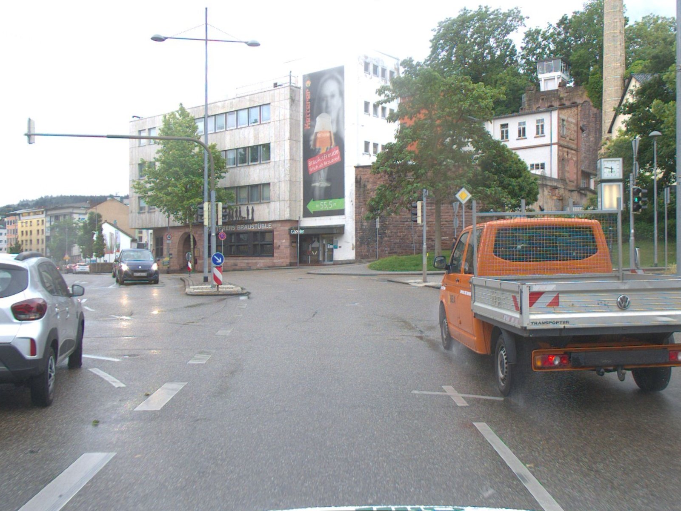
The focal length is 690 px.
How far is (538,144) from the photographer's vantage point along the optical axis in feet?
224

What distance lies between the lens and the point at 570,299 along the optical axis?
19.4 feet

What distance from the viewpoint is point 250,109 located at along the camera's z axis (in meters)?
61.9

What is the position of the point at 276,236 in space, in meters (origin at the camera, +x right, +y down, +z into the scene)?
(-5.55, -1.57, 60.02)

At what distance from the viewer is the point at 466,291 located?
931 centimetres

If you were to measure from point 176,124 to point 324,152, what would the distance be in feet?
43.6

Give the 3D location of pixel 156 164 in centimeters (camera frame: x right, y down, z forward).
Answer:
(-1875, -889, 7101)

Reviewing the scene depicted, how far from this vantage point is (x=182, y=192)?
57494mm

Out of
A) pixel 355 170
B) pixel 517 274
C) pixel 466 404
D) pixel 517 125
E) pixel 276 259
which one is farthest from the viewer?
pixel 517 125

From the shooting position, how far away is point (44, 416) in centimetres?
640

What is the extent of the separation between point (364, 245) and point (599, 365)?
48570mm

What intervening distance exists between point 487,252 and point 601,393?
7.04 ft

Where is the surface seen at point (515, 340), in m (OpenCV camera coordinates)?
(1.66, 0.76, 6.46)

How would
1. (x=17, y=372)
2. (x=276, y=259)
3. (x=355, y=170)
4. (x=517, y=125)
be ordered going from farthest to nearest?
(x=517, y=125), (x=276, y=259), (x=355, y=170), (x=17, y=372)

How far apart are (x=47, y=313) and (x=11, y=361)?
0.55m

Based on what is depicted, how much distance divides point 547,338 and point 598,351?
78 centimetres

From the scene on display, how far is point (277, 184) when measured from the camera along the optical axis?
195ft

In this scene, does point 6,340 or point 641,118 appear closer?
point 6,340

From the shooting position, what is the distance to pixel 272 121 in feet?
197

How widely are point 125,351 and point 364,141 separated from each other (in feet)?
153

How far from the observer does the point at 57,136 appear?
86.2 feet

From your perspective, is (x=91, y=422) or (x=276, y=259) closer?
(x=91, y=422)

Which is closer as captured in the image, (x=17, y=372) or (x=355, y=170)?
(x=17, y=372)
